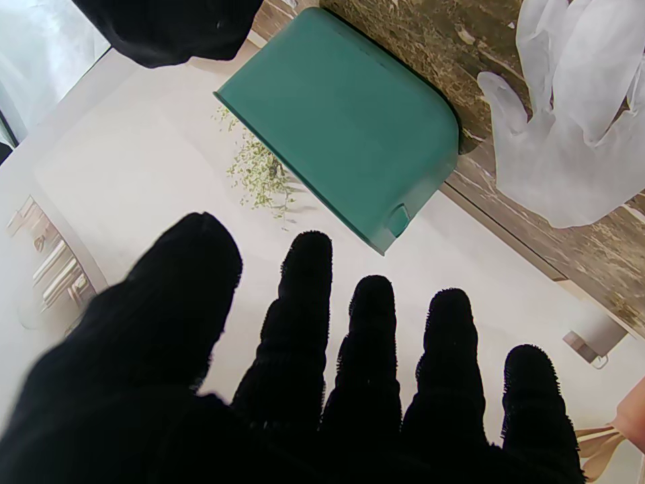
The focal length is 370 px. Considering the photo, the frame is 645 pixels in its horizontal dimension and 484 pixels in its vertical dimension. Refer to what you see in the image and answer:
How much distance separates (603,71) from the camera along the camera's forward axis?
0.164m

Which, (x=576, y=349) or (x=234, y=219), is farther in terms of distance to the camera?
(x=234, y=219)

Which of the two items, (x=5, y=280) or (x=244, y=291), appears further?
(x=5, y=280)

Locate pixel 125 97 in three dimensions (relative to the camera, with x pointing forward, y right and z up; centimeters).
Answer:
(101.5, -52.9, 38.8)

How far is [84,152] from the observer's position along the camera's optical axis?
1.017 metres

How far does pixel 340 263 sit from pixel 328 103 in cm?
37.4

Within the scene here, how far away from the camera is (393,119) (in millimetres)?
340

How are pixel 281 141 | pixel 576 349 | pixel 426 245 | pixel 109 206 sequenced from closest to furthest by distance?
pixel 281 141, pixel 576 349, pixel 426 245, pixel 109 206

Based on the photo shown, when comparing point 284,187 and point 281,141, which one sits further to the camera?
point 284,187

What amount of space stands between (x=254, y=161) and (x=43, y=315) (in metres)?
0.653

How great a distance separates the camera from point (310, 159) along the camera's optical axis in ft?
1.146

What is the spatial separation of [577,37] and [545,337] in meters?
0.491

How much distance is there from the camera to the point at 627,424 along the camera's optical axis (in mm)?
466

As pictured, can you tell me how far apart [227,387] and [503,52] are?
69.1cm

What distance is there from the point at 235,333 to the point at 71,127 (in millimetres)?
806

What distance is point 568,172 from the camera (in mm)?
230

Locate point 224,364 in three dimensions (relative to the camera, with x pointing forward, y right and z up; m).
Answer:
(0.722, -0.190, -0.240)

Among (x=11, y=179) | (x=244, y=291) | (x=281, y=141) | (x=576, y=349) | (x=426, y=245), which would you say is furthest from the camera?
(x=11, y=179)

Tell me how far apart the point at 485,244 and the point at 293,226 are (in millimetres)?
359

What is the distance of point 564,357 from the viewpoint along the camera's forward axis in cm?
51.5

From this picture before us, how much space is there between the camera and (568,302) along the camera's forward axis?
0.530 metres

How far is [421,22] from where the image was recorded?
270 mm

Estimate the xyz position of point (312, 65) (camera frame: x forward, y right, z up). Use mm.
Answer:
(373, -10, 178)
